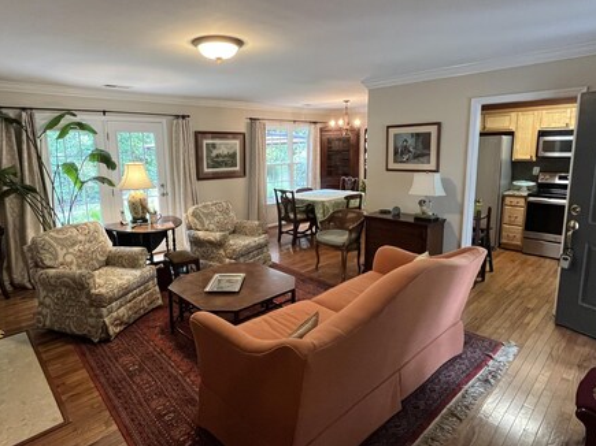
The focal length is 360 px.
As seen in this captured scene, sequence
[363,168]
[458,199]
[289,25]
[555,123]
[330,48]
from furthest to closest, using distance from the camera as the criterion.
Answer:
[363,168]
[555,123]
[458,199]
[330,48]
[289,25]

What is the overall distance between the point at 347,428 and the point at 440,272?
0.92 metres

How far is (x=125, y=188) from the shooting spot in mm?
4217

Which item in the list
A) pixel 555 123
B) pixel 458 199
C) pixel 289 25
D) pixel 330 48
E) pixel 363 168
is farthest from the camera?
pixel 363 168

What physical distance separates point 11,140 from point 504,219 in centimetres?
665

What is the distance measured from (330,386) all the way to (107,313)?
2197 mm

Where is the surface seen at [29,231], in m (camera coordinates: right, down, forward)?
(-3.22, 0.10, 4.17)

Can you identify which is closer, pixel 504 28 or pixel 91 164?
pixel 504 28

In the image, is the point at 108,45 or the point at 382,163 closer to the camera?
the point at 108,45

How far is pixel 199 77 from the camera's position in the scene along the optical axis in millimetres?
4025

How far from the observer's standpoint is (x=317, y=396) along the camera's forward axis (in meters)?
1.53

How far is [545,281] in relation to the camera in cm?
436

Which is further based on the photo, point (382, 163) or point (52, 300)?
point (382, 163)

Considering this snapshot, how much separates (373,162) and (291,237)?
2.44 m

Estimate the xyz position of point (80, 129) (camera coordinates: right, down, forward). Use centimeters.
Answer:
(-260, -112, 411)

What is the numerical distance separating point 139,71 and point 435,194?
3391mm

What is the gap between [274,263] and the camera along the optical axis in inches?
199

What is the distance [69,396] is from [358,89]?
479 cm

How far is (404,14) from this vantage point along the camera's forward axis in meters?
2.25

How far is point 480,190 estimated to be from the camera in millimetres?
5347

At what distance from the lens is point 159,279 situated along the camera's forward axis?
13.2ft

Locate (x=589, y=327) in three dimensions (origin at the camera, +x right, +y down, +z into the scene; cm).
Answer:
(242, 86, 315)

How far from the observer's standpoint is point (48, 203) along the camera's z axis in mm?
4382
